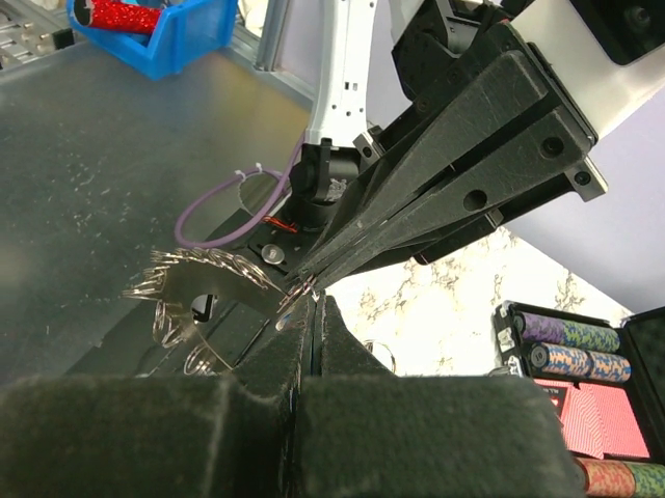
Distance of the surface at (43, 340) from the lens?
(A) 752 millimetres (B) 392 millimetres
(B)
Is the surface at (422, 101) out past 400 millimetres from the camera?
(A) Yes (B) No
(B)
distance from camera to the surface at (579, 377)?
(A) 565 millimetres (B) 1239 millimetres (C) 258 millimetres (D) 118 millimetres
(A)
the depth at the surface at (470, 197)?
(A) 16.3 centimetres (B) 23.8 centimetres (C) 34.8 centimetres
(A)
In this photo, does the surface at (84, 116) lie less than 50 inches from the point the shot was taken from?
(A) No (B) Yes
(B)
